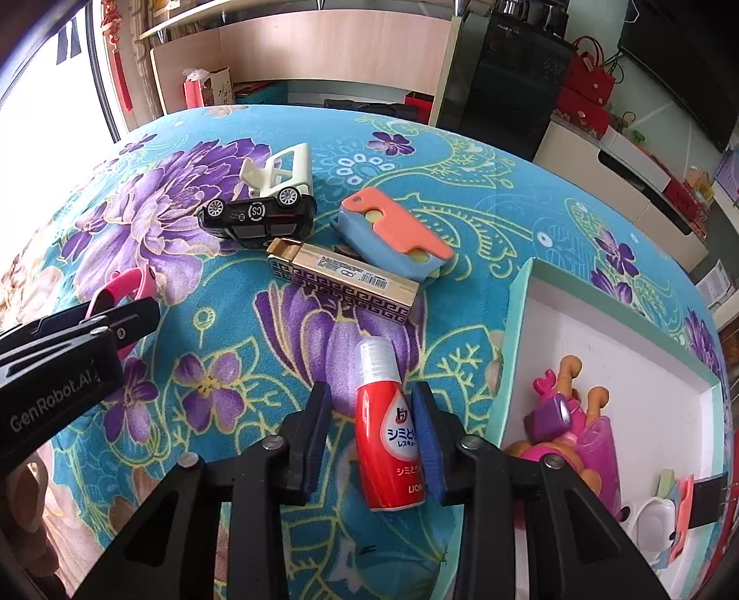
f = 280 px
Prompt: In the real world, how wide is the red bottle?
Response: 22 mm.

